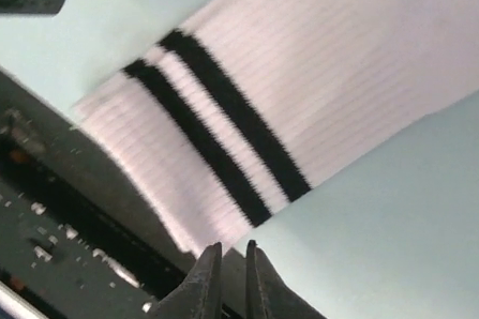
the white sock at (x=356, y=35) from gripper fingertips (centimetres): 8.4
